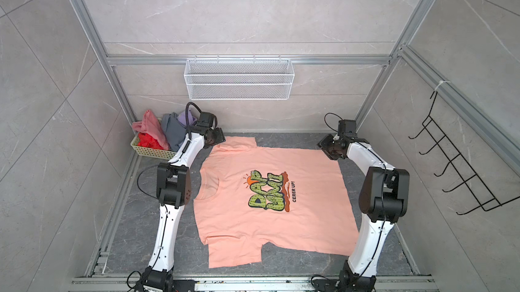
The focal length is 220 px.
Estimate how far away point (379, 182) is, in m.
0.564
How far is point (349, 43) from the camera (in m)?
0.899
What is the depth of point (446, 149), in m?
0.729
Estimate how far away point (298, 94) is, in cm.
107.4
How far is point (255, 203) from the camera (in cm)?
96.2
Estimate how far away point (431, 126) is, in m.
0.786
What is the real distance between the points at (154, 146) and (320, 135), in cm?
86.3
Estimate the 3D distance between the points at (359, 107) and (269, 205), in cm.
69.8
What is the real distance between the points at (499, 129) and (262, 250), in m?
0.765
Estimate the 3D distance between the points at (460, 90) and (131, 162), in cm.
134.3
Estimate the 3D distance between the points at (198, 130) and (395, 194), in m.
0.631
